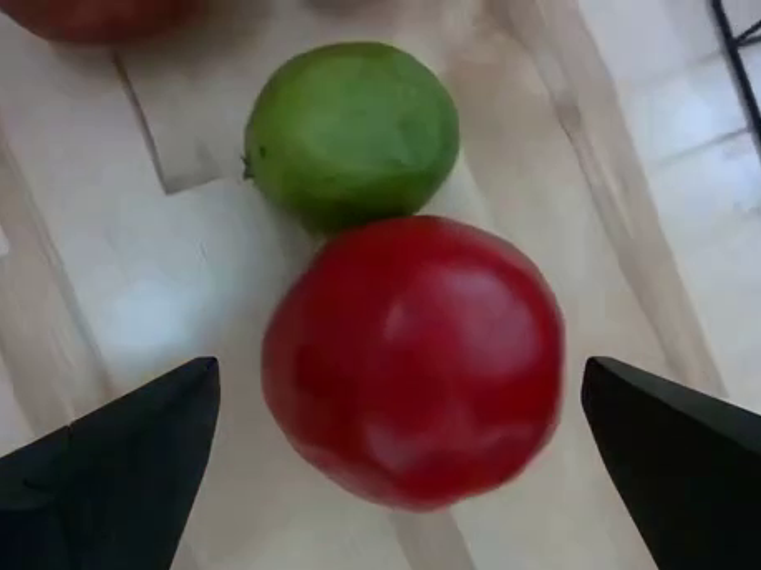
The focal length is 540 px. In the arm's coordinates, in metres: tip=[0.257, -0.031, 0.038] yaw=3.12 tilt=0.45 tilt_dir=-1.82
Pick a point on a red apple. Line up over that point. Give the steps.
Red apple: pixel (413, 358)
Where the gripper would land: (416, 385)
Offset right in the picture ~ -0.002 m
Offset up in the picture ~ 0.006 m
Picture right, in the arm's axes = (cos(yaw), sin(yaw)) = (cos(3.12), sin(3.12)) = (-1.000, 0.022)
Picture up, in the arm's axes = (-sin(yaw), cos(yaw)) = (-0.022, -1.000)
Move = offset right * picture right + offset up * picture up = -0.002 * (-1.000, 0.022) + 0.006 * (-0.022, -1.000) = (0.002, -0.006) m
Goal = tip + move = (0.257, -0.031) + (0.002, -0.006) = (0.259, -0.037) m
Length of the move = sqrt(0.002**2 + (-0.006)**2) = 0.006 m
Already lined up (within 0.02 m)? 0.006 < 0.02, so yes
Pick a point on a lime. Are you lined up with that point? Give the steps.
Lime: pixel (352, 135)
Where the gripper would land: (416, 385)
Offset right in the picture ~ -0.012 m
Offset up in the picture ~ 0.055 m
Picture right, in the arm's axes = (cos(yaw), sin(yaw)) = (cos(3.12), sin(3.12)) = (-1.000, 0.022)
Picture up, in the arm's axes = (-sin(yaw), cos(yaw)) = (-0.022, -1.000)
Move = offset right * picture right + offset up * picture up = -0.012 * (-1.000, 0.022) + 0.055 * (-0.022, -1.000) = (0.011, -0.055) m
Goal = tip + move = (0.257, -0.031) + (0.011, -0.055) = (0.268, -0.086) m
Length of the move = sqrt(0.011**2 + (-0.055)**2) = 0.056 m
Lined up (within 0.02 m)? 0.056 >= 0.02, so no
